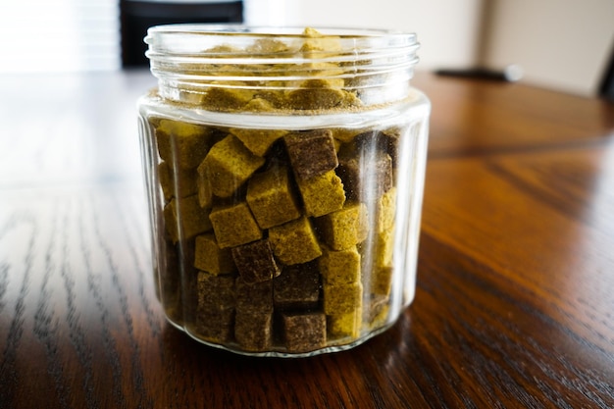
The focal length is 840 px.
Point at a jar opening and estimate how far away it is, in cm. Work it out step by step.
Position in the image: (281, 67)
Edges: (151, 65), (412, 69)
Span in the image = sqrt((412 - 151)**2 + (69 - 65)**2) = 261 px
Real span ~ 8.0 cm
Depth = focal length * real span / span in the image = 840 * 8.0 / 261 = 25.7 cm
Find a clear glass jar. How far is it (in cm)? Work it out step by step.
Position in the image: (283, 183)
Edges: (275, 27), (292, 354)
Span in the image = sqrt((292 - 275)**2 + (354 - 27)**2) = 327 px
Real span ~ 10.0 cm
Depth = focal length * real span / span in the image = 840 * 10.0 / 327 = 25.7 cm
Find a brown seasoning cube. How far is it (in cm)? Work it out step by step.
Position in the image: (366, 175)
Edges: (339, 177), (391, 171)
Span in the image = sqrt((391 - 339)**2 + (177 - 171)**2) = 52 px
Real span ~ 1.6 cm
Depth = focal length * real span / span in the image = 840 * 1.6 / 52 = 25.8 cm
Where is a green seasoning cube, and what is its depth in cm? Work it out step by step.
Position in the image: (229, 166)
Edges: (211, 188), (245, 147)
Span in the image = sqrt((245 - 211)**2 + (188 - 147)**2) = 53 px
Real span ~ 1.6 cm
Depth = focal length * real span / span in the image = 840 * 1.6 / 53 = 25.4 cm
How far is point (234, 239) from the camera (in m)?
0.249
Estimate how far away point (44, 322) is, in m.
0.284
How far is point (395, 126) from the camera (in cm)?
26.5
